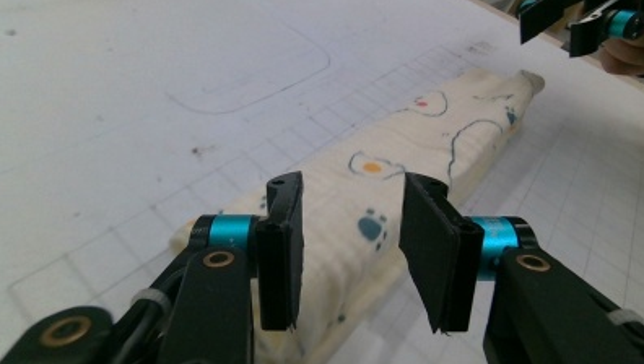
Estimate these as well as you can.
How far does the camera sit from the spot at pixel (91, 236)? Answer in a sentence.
The distance between the lens and the spot at pixel (91, 236) is 0.151 meters.
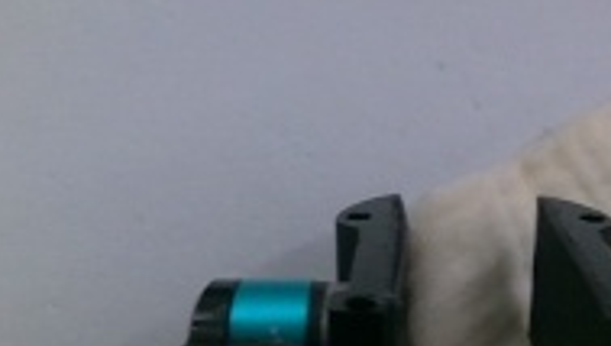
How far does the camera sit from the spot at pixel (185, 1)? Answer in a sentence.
The distance between the lens and the spot at pixel (185, 1) is 0.144 meters.
